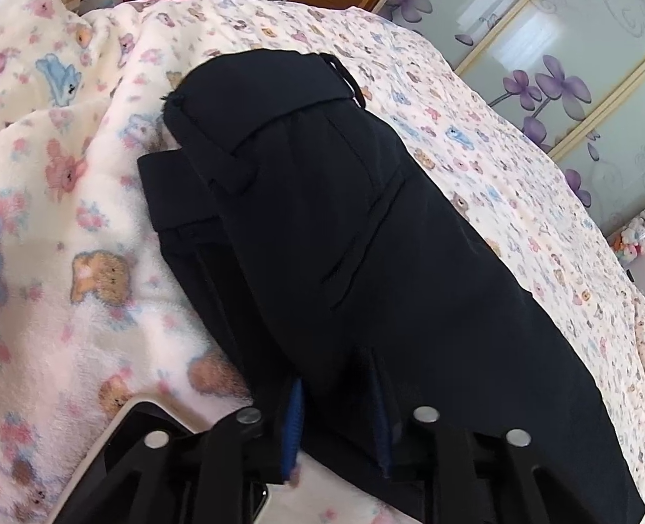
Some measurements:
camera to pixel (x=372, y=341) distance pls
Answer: 14.9 cm
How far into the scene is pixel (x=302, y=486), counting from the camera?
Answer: 10.9 cm
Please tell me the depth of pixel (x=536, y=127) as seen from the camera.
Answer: 153.4 cm
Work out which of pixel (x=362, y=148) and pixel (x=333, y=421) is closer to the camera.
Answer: pixel (x=333, y=421)
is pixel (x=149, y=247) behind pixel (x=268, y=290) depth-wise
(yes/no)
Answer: yes
